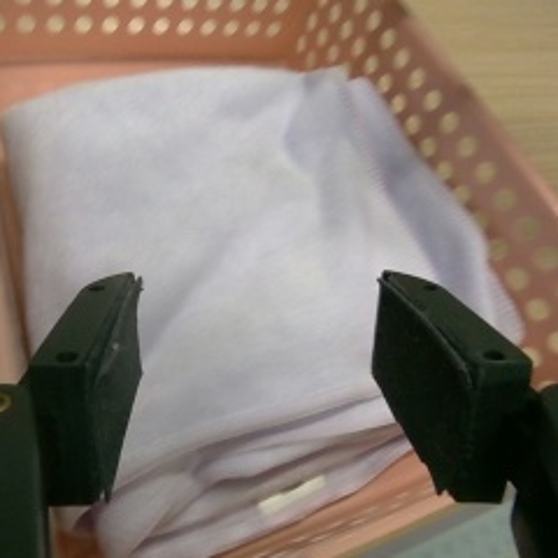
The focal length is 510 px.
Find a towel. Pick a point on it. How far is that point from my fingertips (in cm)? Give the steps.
Where the fingertips would meet: pixel (255, 308), depth ≈ 11.2 cm
Towel: pixel (240, 280), depth ≈ 18.8 cm
Ahead = object depth - fingertip depth = 18.8 - 11.2 = 7.6 cm
Right of the fingertips ≈ 0.2 cm
Down from the fingertips ≈ -0.6 cm
Distance = sqrt(ahead^2 + right^2 + down^2) = sqrt(7.6^2 + 0.2^2 + (-0.6)^2) = 7.6 cm
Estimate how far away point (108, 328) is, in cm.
8.1
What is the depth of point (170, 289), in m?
0.18
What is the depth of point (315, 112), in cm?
24.4
